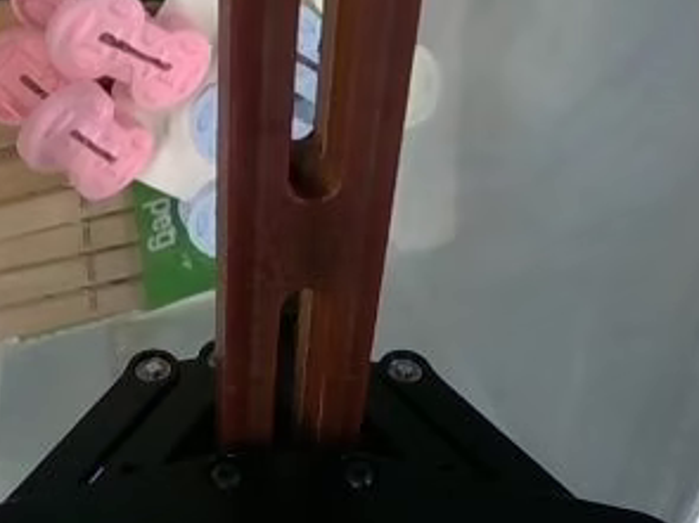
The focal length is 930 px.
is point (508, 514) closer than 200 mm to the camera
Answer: Yes.
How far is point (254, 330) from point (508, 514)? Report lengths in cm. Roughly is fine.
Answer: 4 cm.
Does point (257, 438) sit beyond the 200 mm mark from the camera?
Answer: No.
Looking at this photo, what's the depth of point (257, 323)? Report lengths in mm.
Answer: 122 mm.
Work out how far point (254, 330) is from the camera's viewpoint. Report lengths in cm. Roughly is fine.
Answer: 12 cm.
